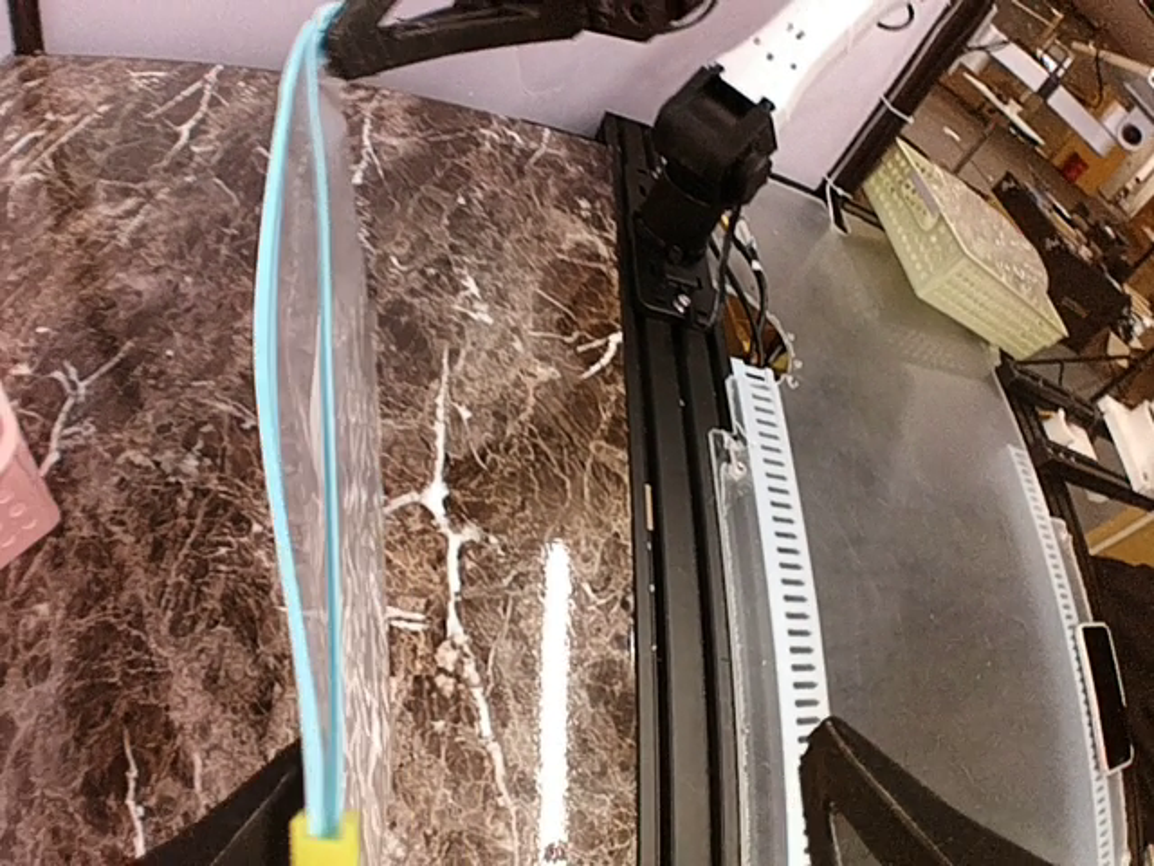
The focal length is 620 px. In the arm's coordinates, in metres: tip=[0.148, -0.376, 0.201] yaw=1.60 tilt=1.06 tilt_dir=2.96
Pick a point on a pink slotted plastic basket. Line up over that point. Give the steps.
Pink slotted plastic basket: at (29, 515)
Where the gripper would land: (432, 788)
Offset right in the picture ≈ -0.208 m
Offset up in the picture ≈ 0.084 m
Picture right, in the arm's axes = (cos(yaw), sin(yaw)) = (cos(1.60), sin(1.60)) = (-0.029, 1.000)
Picture up, in the arm's axes = (-sin(yaw), cos(yaw)) = (-1.000, -0.029)
Move = offset right × picture right + offset up × picture up = -0.208 × (-0.029, 1.000) + 0.084 × (-1.000, -0.029) = (-0.078, -0.210) m
Goal = tip + move = (0.148, -0.376) + (-0.078, -0.210) = (0.070, -0.586) m
Distance to move = √((-0.078)² + (-0.210)²) = 0.224 m
Already lined up (within 0.02 m)? 0.224 ≥ 0.02, so no
